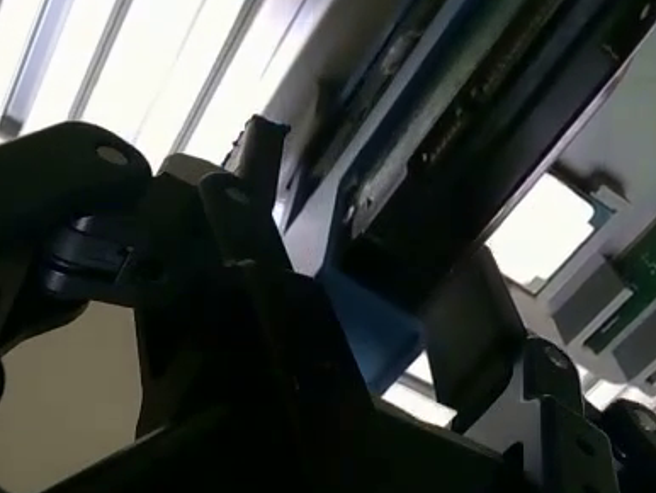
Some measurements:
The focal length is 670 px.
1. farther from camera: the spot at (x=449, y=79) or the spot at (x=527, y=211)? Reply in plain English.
The spot at (x=527, y=211) is further.
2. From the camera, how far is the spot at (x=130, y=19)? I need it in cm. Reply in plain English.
The camera is 24 cm from the spot at (x=130, y=19).
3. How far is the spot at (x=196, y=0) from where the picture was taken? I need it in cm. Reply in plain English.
24 cm.
